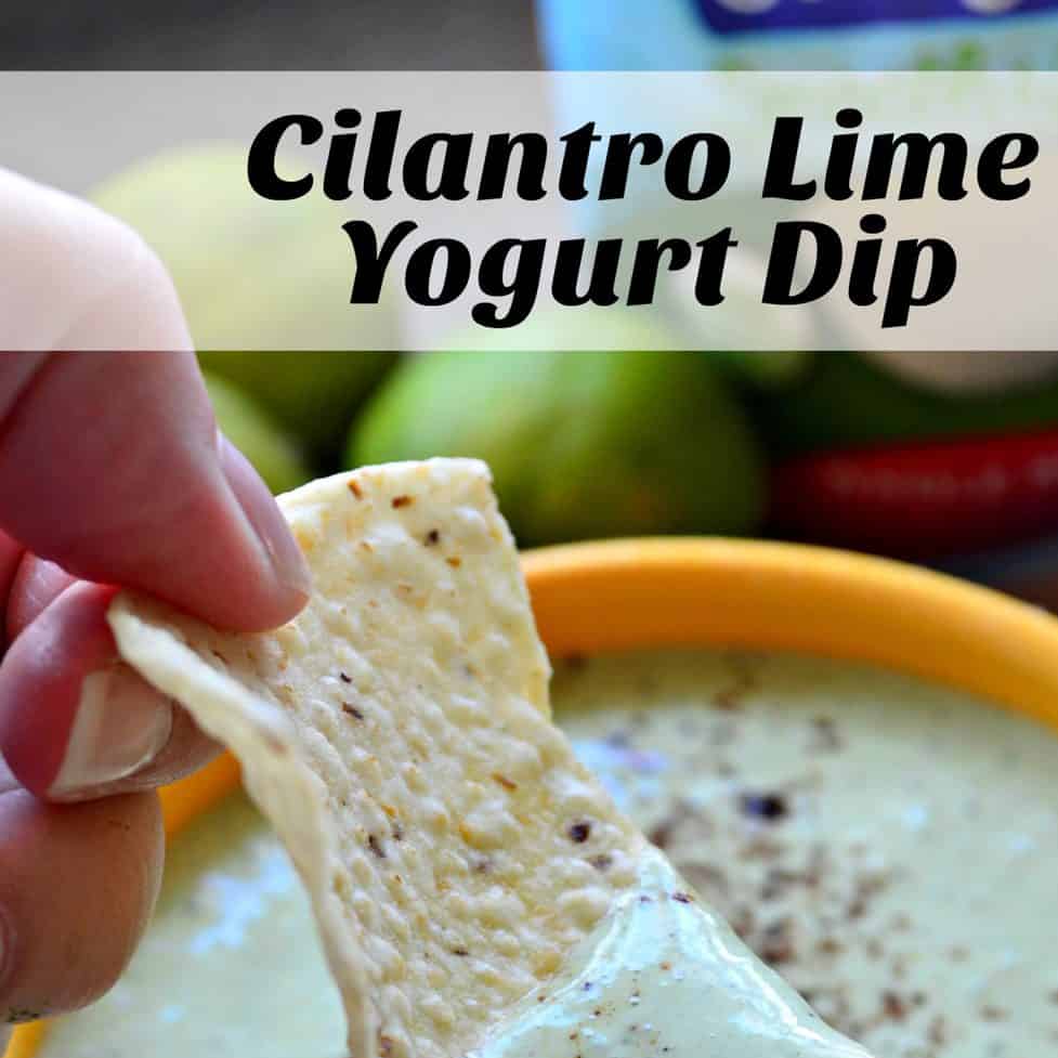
**Give me the range from the camera to the corn tortilla chip near [497, 877]. Use centimeters. Reply in plain English.**
That's 31.2 centimeters.

**The lime near [579, 434] closer than 70 centimeters to the lens?**
Yes

**Where along the depth axis is the point at [636, 952], counting from the camera? Use centimeters. Reply in plain English.**
Depth: 30.8 centimeters.

**From this vantage point, how far off is the point at [513, 456]? Use centimeters. Reply in plain English.**
The point at [513, 456] sits about 43.9 centimeters away.

**Who's closer to the camera, the point at [800, 739] or the point at [667, 272]? Reply in plain English.**
Going with the point at [800, 739].

